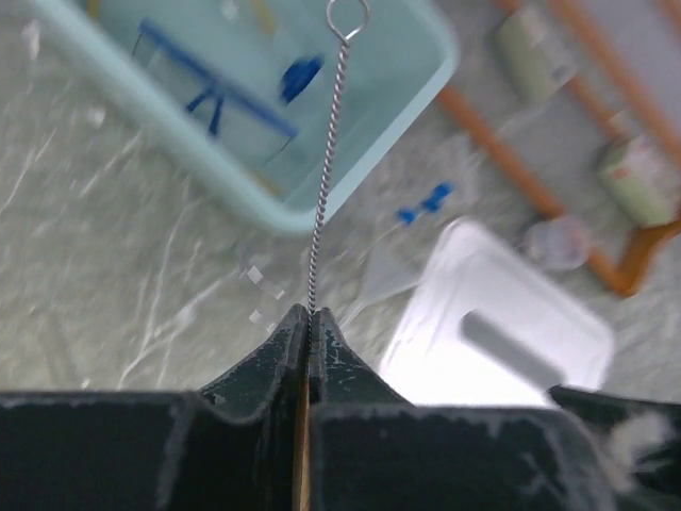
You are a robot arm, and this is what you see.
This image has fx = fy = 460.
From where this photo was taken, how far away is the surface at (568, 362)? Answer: about 552 millimeters
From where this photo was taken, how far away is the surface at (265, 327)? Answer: about 425 millimeters
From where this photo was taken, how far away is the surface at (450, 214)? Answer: about 520 millimeters
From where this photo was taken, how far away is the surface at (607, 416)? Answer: about 282 millimeters
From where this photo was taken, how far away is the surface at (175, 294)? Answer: about 395 millimeters
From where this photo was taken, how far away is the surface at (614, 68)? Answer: about 418 millimeters
